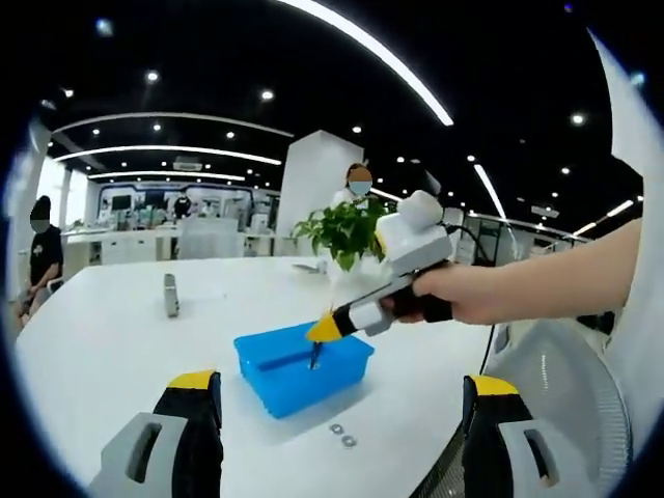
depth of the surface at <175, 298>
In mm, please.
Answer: Its depth is about 370 millimetres.
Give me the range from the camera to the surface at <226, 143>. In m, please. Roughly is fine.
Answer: The camera is 3.46 metres from the surface at <226, 143>.
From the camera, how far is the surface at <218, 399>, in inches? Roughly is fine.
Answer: 3 inches, roughly.
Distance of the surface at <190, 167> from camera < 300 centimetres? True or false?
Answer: False.
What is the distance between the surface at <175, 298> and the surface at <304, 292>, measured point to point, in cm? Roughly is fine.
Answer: That's roughly 40 centimetres.
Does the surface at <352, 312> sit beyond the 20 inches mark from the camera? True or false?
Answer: False.
